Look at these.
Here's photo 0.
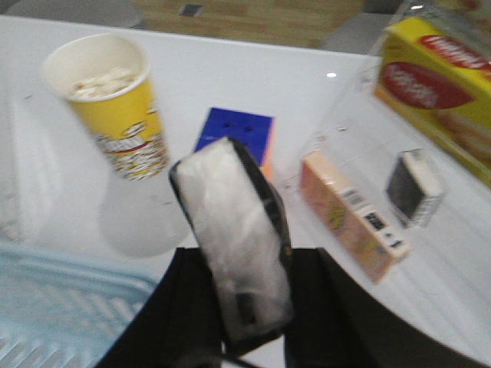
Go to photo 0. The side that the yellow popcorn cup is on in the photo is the left.
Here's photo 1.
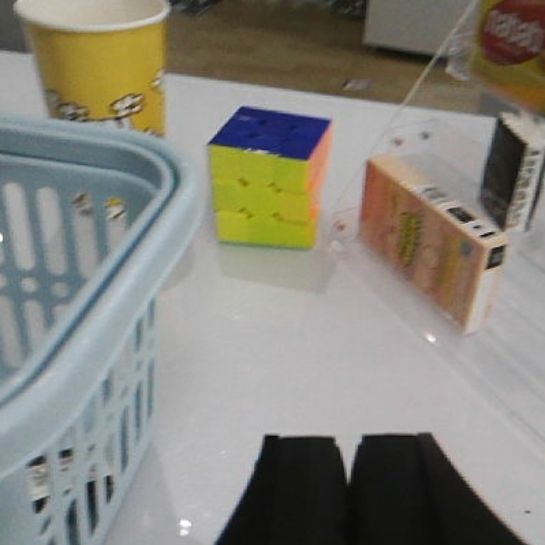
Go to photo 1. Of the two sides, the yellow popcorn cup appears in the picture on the left.
